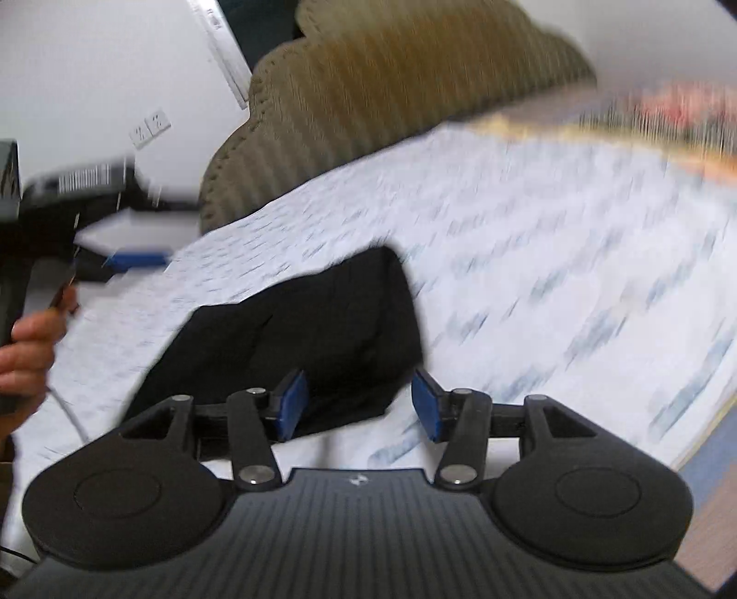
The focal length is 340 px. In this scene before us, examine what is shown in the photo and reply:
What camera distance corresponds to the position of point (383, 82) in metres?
1.206

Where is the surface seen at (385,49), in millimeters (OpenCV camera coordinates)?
(115, -1032, 1137)

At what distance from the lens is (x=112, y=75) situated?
2.600 ft

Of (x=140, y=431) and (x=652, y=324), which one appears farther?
(x=652, y=324)

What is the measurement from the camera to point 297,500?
5.1 cm

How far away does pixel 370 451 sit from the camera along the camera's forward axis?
0.166m

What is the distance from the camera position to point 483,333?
0.198m

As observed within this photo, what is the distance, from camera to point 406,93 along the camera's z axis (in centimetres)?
125.8

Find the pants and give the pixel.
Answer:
(295, 331)

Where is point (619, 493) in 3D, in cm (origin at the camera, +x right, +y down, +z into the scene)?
(4.8, 3.5, 4.1)

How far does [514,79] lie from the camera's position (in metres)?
1.355

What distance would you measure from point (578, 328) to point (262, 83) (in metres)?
1.283

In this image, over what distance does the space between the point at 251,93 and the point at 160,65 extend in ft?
1.258

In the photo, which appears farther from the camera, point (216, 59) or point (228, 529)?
point (216, 59)

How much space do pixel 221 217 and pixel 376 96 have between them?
793 millimetres

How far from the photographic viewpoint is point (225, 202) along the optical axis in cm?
122.6

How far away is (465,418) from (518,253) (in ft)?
0.648

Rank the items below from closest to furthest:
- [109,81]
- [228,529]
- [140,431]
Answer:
[228,529], [140,431], [109,81]
